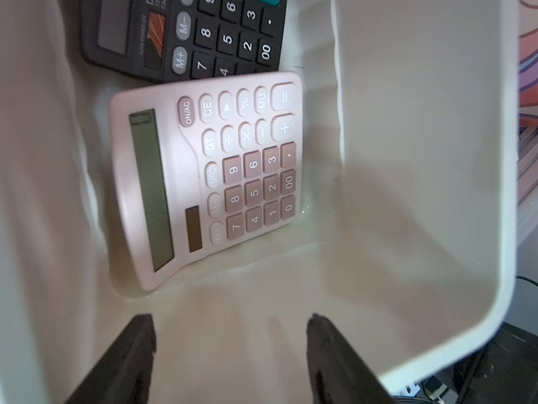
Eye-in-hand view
Input: Hooking the off-white storage box at <388, 32> and towing it leftward across the picture would take it which way, toward the centre or away from the centre?
Output: Toward the centre
Input: If one arm comes in from the left edge of the photo and another from the right, which arm is nearer to the off-white storage box at <388, 32>, left or right?
Output: Right
